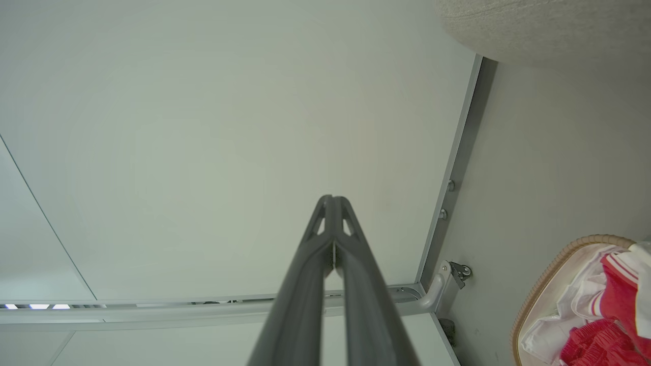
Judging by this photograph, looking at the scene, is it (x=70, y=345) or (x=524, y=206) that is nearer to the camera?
(x=524, y=206)

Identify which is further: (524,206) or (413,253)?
(413,253)

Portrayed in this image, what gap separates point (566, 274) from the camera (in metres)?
0.342

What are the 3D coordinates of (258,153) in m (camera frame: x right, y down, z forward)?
(-0.177, -0.075, 0.659)

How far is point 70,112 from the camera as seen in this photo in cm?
54.6

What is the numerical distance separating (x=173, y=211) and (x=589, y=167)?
0.941 m

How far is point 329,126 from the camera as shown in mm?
650

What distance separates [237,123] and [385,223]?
21.21 inches

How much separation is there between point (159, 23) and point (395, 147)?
2.030 feet

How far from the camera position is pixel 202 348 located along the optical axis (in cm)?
69.4

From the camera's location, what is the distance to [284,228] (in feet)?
2.542

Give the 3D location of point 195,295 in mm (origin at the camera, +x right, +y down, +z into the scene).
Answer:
(-450, 392, 853)

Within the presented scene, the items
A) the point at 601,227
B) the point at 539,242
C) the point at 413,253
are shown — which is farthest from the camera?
the point at 413,253

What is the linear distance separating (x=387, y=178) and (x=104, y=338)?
3.144ft

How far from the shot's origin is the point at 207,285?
838 millimetres

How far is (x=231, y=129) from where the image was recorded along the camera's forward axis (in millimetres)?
622

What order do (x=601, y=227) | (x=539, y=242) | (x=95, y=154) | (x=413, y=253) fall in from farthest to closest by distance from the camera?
(x=413, y=253) > (x=95, y=154) > (x=539, y=242) > (x=601, y=227)

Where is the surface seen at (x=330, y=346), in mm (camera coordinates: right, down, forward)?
(16, 482, 723)

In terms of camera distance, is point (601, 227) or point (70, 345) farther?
point (70, 345)

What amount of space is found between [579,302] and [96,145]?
3.239 ft

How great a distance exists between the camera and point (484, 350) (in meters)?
0.684

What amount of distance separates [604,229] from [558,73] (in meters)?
0.301

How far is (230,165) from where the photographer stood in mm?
662
